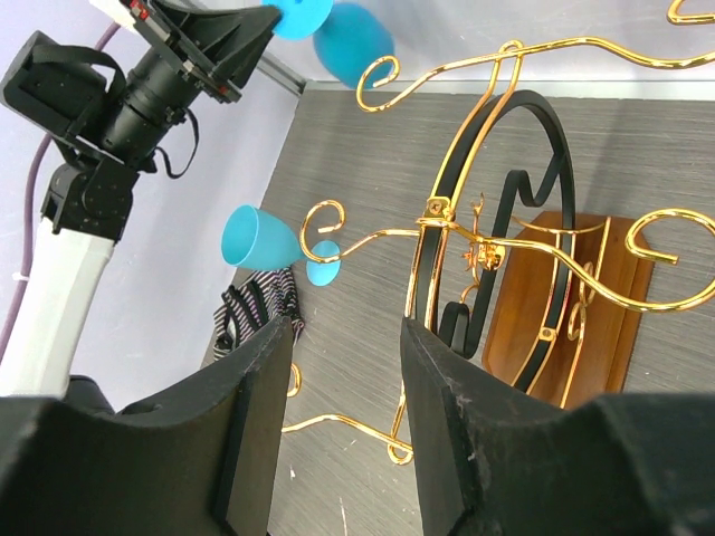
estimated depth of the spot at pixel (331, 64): 47.8 centimeters
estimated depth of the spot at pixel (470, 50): 54.5 centimeters
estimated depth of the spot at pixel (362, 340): 62.4 centimeters
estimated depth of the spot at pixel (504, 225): 31.3 centimeters
